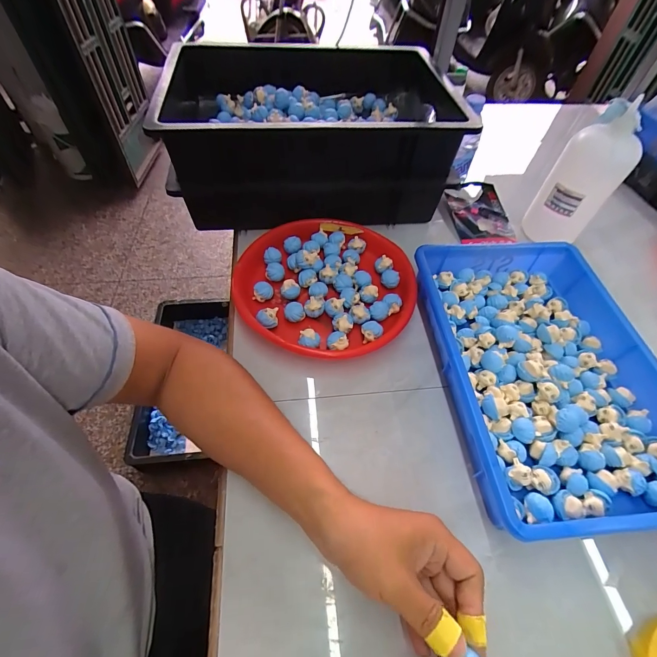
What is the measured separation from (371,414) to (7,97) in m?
2.293

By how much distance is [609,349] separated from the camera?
17.70 inches

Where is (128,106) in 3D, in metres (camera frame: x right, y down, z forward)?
(-0.887, -0.986, 1.538)

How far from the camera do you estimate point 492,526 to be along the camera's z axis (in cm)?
35.0

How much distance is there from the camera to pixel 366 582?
256mm

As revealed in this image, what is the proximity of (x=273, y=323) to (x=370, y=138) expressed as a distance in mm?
282

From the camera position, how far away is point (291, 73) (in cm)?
64.0

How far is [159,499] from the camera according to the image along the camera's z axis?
503 millimetres

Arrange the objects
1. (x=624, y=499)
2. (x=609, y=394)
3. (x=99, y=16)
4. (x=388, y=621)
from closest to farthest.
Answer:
(x=388, y=621) → (x=624, y=499) → (x=609, y=394) → (x=99, y=16)

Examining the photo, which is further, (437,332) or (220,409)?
(437,332)

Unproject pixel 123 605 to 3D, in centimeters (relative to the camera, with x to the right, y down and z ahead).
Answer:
(-19.1, 25.7, 32.1)

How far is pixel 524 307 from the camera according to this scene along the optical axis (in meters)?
0.481

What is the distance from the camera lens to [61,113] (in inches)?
55.43

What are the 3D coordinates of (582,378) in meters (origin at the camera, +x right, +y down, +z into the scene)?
(0.317, 0.063, 0.433)

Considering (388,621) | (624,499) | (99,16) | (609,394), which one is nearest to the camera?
(388,621)

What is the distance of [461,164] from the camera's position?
658 mm

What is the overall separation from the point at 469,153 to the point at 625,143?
237 mm

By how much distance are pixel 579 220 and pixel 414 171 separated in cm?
27.6

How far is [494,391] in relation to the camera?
0.406 meters

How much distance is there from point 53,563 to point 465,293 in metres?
0.527

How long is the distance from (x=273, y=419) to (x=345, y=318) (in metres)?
0.172

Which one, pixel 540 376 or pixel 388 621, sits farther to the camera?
pixel 540 376

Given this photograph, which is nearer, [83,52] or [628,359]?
[628,359]
